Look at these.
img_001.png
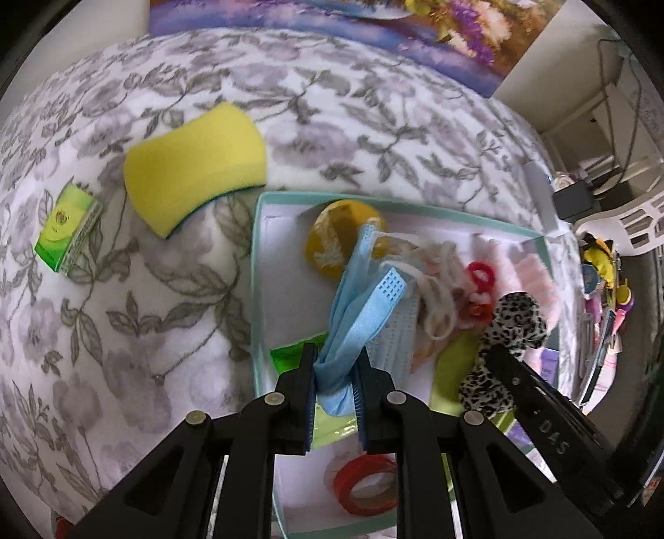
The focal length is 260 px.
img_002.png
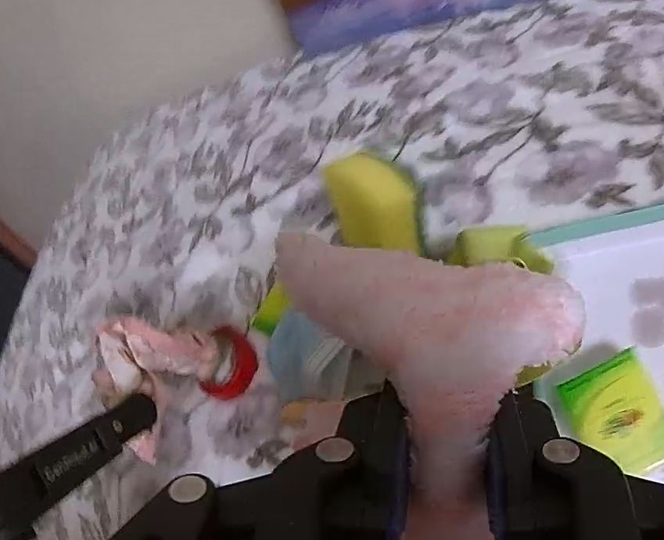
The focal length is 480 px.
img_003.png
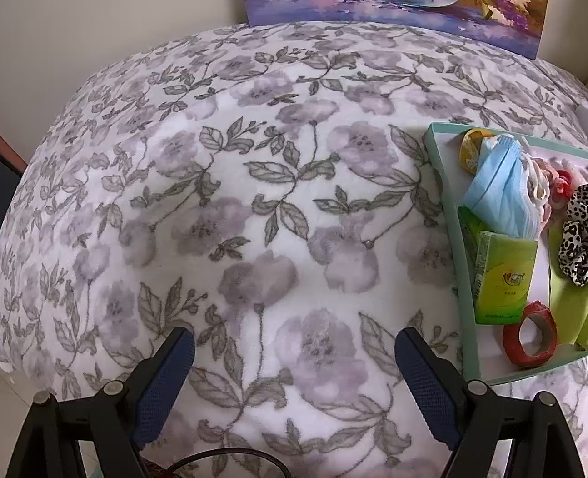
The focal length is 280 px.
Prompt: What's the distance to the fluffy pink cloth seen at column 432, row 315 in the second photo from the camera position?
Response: 108 millimeters

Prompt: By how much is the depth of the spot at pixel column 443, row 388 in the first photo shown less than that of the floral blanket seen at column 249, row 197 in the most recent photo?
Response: 89 millimeters

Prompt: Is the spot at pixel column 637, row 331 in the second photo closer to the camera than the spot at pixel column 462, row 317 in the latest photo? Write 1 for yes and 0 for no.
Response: 0

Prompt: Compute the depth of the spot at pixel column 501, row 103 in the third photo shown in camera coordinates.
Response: 271 millimeters

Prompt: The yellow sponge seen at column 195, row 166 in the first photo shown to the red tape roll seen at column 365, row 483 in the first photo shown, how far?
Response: 247 millimeters

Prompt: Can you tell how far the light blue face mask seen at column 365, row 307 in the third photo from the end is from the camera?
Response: 101 millimeters

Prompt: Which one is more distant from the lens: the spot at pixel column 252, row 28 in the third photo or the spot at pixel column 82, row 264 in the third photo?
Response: the spot at pixel column 252, row 28 in the third photo

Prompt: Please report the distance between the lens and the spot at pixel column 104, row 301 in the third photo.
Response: 235 millimeters

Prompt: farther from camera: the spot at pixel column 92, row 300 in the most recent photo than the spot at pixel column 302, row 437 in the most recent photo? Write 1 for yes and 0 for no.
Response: 1

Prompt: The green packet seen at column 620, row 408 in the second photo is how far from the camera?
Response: 194 millimeters

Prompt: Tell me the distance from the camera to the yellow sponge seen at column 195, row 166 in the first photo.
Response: 129 millimeters

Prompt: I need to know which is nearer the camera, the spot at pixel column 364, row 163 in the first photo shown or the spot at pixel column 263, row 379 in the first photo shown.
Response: the spot at pixel column 263, row 379 in the first photo shown

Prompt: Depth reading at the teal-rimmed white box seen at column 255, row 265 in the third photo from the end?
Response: 136 millimeters

